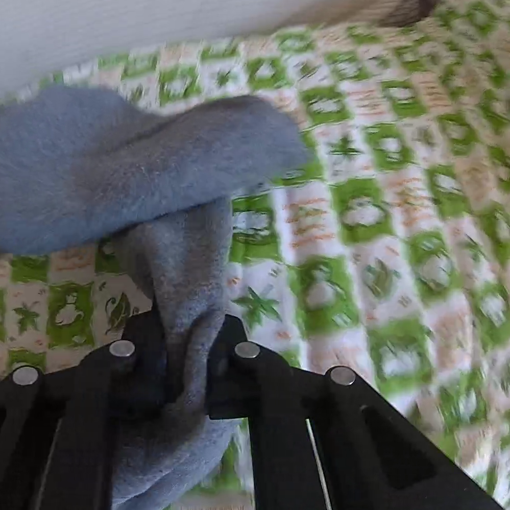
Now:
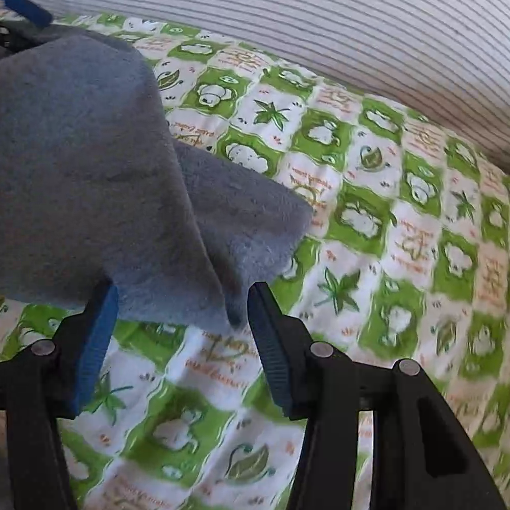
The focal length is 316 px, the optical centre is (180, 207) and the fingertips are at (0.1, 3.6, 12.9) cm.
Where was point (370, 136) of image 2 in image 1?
[294, 56]
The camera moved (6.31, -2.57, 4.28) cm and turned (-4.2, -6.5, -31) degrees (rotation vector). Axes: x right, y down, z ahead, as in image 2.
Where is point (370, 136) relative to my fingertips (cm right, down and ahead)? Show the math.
Match in image 1: (294, 56)
Lens distortion: too large to triangulate
Depth ≈ 18.9 cm
Right of the camera ≈ 13.4 cm
Down from the camera ≈ -5.0 cm
Offset = (right, down, depth) - fingertips = (13.4, -5.0, 18.9) - (0.1, 3.6, 12.9) = (13.3, -8.6, 6.0) cm
If I closed now, would that point be between the fingertips? no
